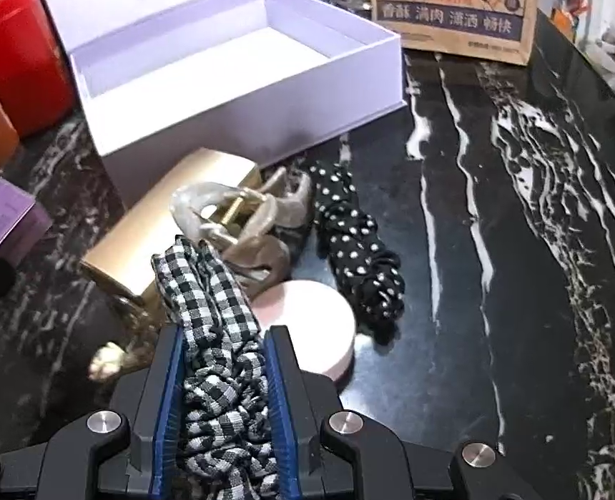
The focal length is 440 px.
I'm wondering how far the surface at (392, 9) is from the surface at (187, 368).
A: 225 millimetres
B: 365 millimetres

B

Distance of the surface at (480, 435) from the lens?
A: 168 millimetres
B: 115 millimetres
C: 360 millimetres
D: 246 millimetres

A

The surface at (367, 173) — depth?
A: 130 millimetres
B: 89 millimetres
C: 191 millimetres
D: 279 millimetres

D

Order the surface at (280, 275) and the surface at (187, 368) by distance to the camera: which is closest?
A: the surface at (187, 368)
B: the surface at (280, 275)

A

